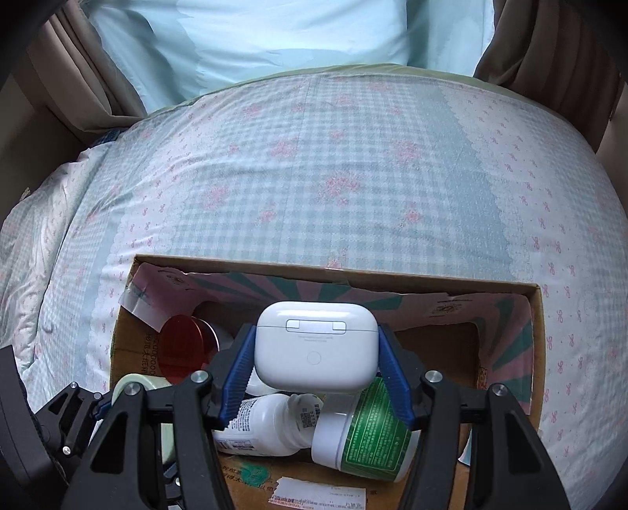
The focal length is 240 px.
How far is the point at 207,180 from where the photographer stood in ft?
1.060

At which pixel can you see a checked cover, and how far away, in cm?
(314,177), 28.3 cm

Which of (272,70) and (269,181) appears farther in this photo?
(272,70)

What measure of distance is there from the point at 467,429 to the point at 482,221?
21.8cm

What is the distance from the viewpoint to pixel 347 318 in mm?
106

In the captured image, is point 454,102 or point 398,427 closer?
point 398,427

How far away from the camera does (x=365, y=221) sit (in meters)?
0.248

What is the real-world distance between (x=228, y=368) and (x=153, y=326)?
153 mm

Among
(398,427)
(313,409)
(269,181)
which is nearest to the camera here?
(398,427)

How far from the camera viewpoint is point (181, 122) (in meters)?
0.430

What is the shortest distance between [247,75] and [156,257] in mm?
868

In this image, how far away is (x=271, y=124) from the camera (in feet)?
1.139

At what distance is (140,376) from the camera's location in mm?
127

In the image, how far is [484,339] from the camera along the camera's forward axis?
0.168 metres

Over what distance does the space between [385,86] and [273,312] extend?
1.509 feet

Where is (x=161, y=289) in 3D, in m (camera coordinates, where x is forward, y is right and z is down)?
(0.193, -0.143, 0.019)

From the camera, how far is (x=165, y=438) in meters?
0.101

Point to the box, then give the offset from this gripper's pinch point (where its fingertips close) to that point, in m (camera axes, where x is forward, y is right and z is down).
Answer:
(506, 290), offset (-0.015, 0.119, -0.023)

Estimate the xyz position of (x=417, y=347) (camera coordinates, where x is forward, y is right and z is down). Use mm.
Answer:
(191, 91, 69)
